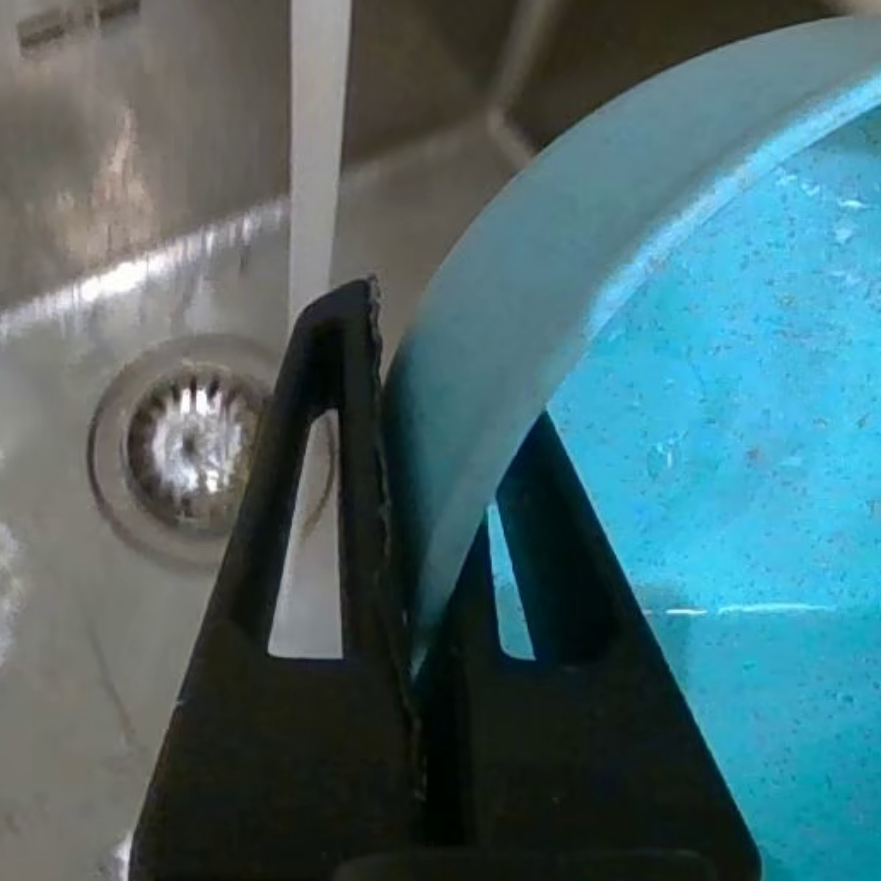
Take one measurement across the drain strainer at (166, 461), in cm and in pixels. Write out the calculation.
Physical size ~ 11.1 cm
Edges: (142, 548), (201, 336)
Size in the image = sqrt((201 - 142)**2 + (548 - 336)**2) = 220 px
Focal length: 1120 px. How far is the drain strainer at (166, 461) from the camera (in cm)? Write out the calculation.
Depth = focal length * physical size / size in the image = 1120 * 11.1 / 220 = 56.5 cm
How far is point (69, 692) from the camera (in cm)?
48.4
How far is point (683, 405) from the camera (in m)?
0.153
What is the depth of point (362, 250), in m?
0.589
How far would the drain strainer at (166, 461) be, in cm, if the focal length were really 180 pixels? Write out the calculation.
Depth = focal length * physical size / size in the image = 180 * 11.1 / 220 = 9.1 cm
